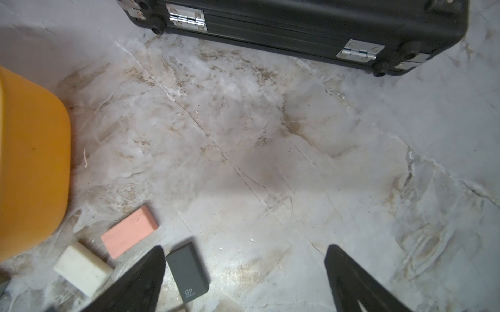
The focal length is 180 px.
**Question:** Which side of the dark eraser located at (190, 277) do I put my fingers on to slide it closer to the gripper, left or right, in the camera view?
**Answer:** left

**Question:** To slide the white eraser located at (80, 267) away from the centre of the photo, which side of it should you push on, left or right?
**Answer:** right

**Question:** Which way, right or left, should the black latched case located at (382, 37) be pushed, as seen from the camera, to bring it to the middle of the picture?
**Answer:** left

